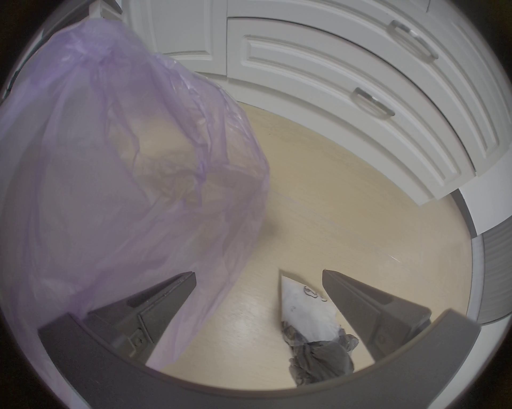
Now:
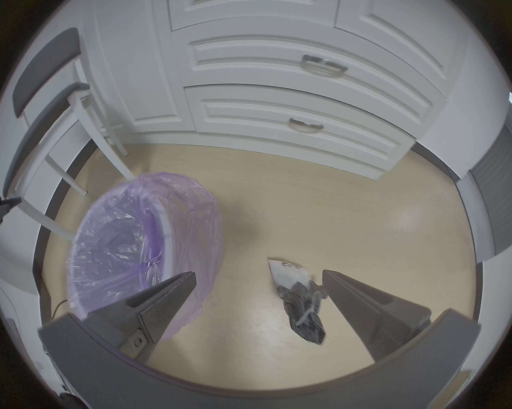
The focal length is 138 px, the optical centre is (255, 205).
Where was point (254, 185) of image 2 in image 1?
[284, 160]
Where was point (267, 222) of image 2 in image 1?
[291, 216]
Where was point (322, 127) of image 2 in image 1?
[393, 114]
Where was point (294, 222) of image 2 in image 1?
[329, 227]
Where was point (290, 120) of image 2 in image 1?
[356, 90]
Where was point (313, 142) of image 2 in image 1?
[374, 131]
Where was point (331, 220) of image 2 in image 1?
[372, 239]
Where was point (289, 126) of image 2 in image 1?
[351, 99]
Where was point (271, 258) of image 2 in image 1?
[286, 274]
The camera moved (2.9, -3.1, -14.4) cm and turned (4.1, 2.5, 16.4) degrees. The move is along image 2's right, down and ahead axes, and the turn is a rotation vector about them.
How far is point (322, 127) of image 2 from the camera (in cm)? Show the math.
In image 1: (393, 114)
Lens distortion: too large to triangulate
Estimated depth ≈ 36.9 cm
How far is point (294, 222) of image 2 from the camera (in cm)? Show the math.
In image 1: (329, 227)
Lens distortion: too large to triangulate
Estimated depth ≈ 40.5 cm
